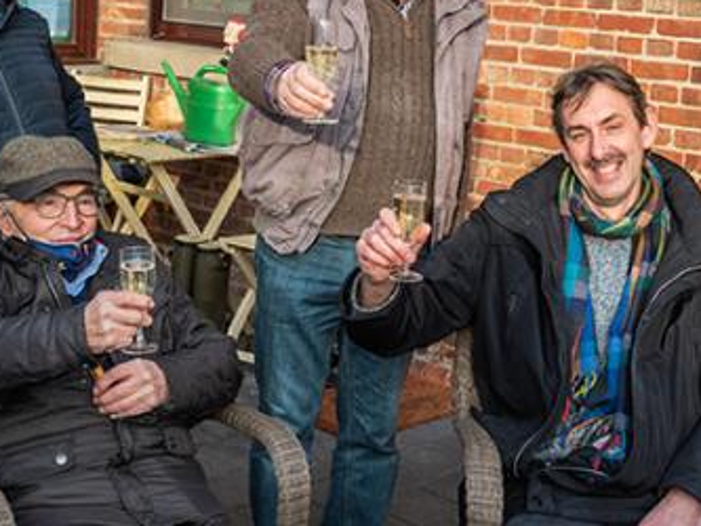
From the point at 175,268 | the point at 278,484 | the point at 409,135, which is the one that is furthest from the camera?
the point at 175,268

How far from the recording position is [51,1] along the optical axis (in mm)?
7746

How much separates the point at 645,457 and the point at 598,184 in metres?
0.56

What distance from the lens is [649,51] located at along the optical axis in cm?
525

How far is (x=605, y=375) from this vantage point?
312 centimetres

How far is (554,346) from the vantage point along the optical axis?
10.3 feet

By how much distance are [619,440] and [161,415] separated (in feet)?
3.09

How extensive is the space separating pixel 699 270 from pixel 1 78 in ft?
5.30

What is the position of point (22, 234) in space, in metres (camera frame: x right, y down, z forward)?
(-0.68, -0.06, 3.08)

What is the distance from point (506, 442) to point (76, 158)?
109cm

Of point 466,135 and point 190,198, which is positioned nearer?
point 466,135

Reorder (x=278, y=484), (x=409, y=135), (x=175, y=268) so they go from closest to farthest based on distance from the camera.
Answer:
(x=278, y=484) → (x=409, y=135) → (x=175, y=268)

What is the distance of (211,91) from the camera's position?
6645mm

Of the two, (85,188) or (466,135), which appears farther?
(466,135)

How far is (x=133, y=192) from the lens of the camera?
22.4ft

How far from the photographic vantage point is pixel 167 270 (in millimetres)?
3309

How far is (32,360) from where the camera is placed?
2.82 meters

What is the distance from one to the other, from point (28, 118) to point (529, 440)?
135cm

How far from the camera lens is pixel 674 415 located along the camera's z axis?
10.2ft

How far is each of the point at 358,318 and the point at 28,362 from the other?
2.36ft

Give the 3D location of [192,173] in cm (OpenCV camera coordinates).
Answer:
(-79, -45, 749)

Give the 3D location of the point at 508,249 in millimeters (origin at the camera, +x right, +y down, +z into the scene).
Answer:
(335, -30, 3207)

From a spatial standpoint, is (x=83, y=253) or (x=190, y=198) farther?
(x=190, y=198)
